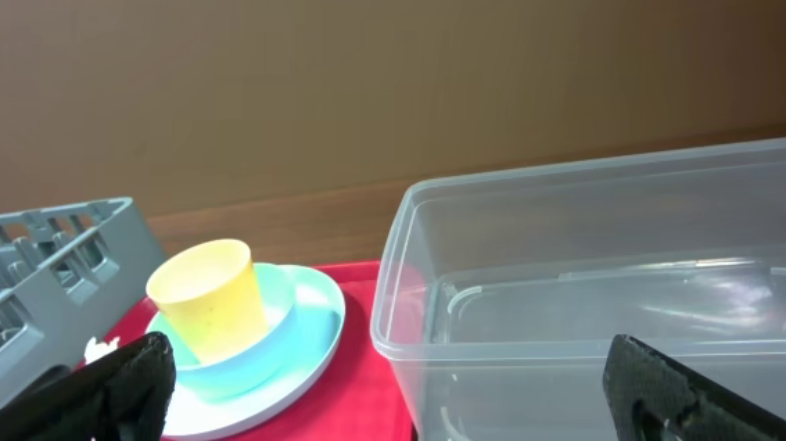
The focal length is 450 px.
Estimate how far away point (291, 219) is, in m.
0.578
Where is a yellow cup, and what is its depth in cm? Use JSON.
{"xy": [204, 293], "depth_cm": 29.8}
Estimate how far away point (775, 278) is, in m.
0.327
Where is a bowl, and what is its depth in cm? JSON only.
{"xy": [219, 379], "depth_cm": 30.1}
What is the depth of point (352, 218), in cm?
55.0
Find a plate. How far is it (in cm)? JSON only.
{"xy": [201, 419], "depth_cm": 30.5}
